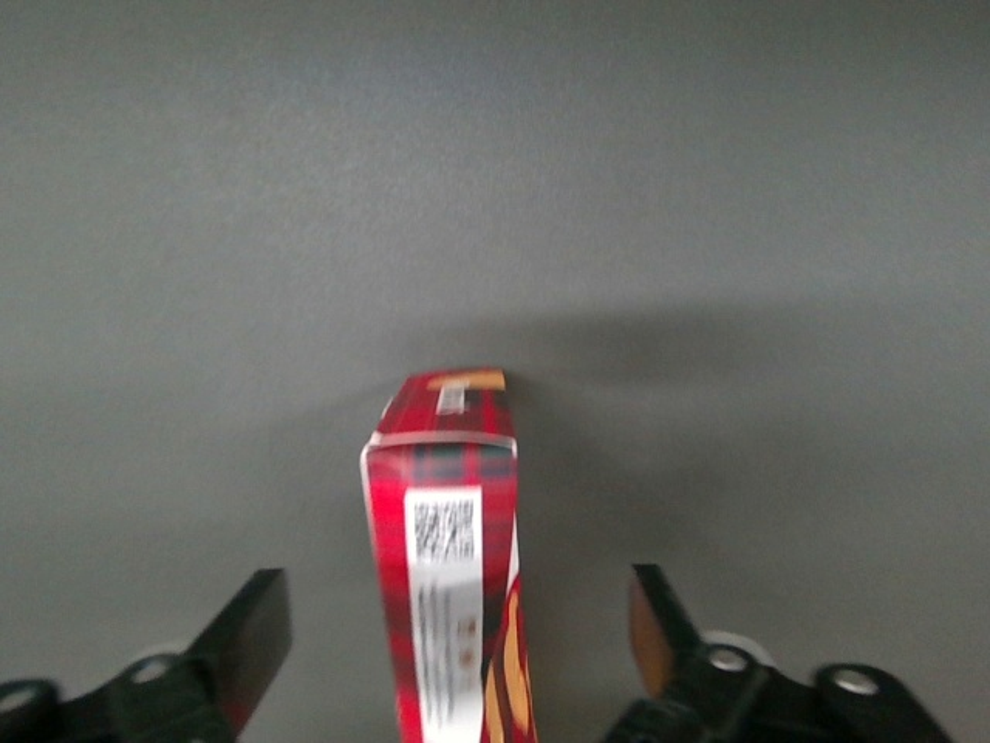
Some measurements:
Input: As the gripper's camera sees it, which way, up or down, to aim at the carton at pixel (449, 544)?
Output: up
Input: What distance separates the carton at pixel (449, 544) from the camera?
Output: approximately 151mm
